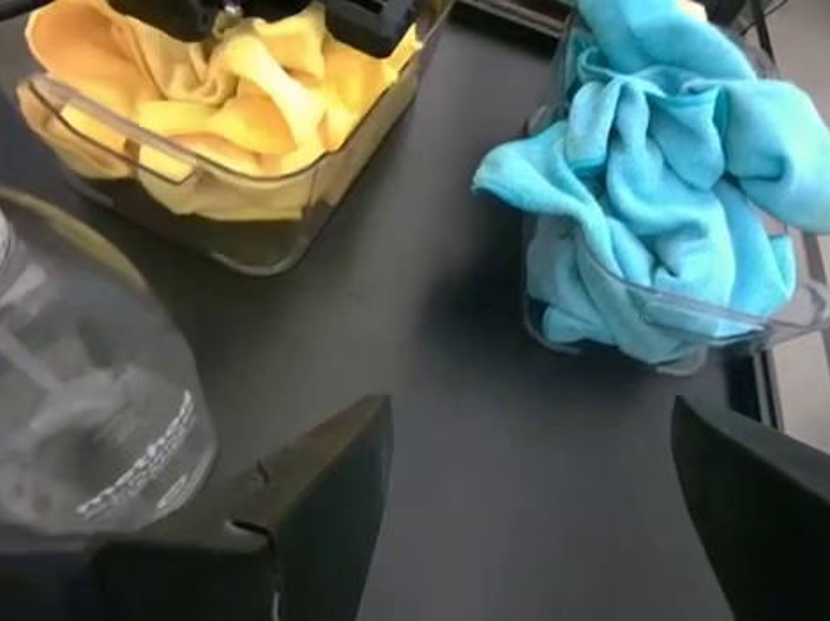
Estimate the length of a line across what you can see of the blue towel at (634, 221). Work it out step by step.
Physical size ≈ 19.9 cm
Opposite edges: (550, 337), (749, 65)
Apparent size = √((749 - 550)² + (337 - 65)²) = 337 px
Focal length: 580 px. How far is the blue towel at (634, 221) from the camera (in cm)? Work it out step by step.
Depth = focal length · physical size / apparent size = 580 · 19.9 / 337 = 34.2 cm
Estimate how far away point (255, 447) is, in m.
0.30
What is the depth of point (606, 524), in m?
0.35
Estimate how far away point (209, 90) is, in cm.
25.9
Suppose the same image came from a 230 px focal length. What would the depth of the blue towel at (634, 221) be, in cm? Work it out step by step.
Depth = focal length · physical size / apparent size = 230 · 19.9 / 337 = 13.6 cm
